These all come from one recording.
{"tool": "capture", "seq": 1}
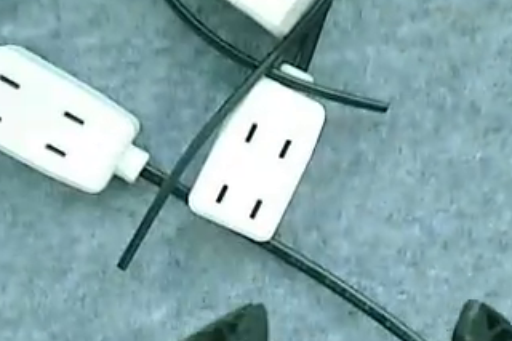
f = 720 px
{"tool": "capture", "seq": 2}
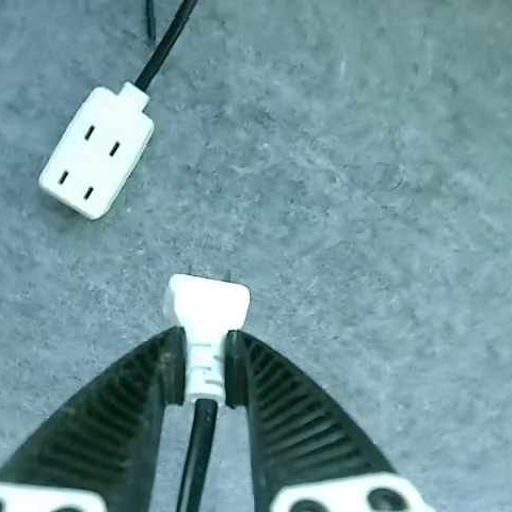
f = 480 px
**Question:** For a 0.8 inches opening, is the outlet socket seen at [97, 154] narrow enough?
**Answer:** No

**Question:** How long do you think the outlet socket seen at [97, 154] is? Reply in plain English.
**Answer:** It measures roughly 2.3 inches.

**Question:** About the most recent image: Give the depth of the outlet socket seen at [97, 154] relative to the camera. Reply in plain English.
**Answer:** It's roughly 8.1 inches from the lens.

